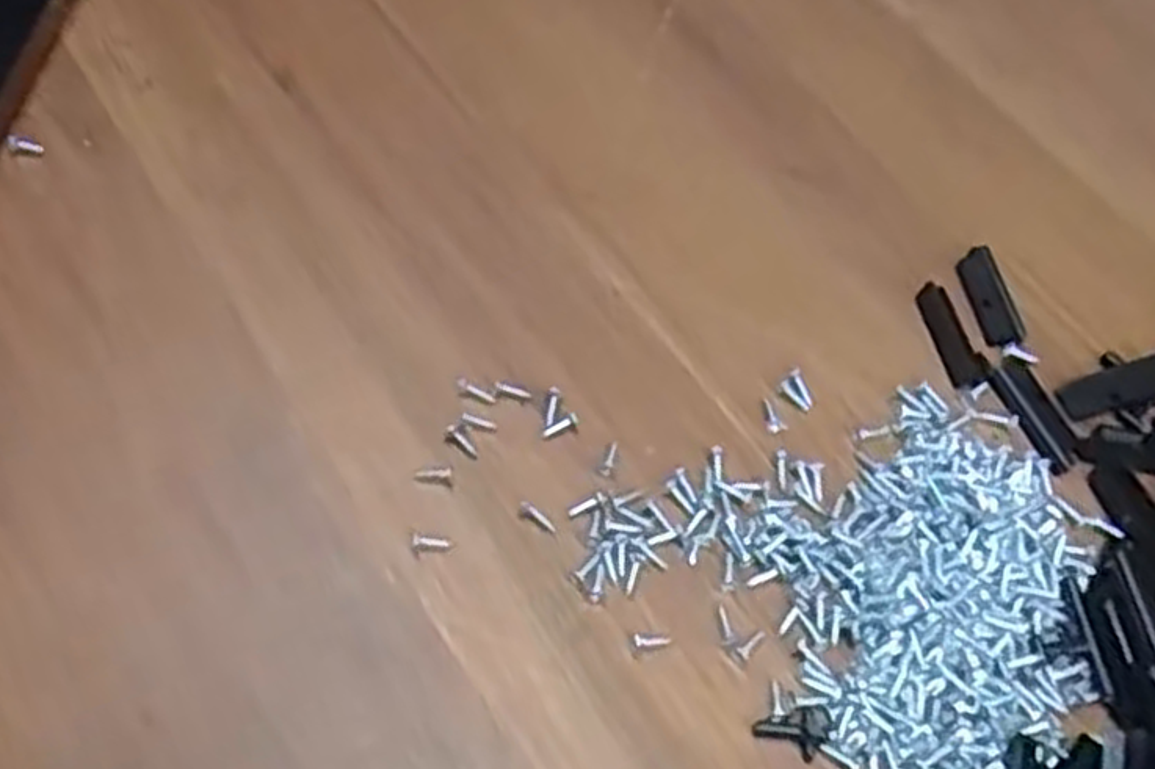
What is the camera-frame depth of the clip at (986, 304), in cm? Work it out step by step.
Opposite edges: (972, 247), (1016, 348)
True size parallel to the image plane ≈ 3.4 cm
Size in pixels = √((1016 - 972)² + (348 - 247)²) = 110 px
Focal length ≈ 1120 px
Depth = focal length · true size / size in pixels = 1120 · 3.4 / 110 = 34.6 cm
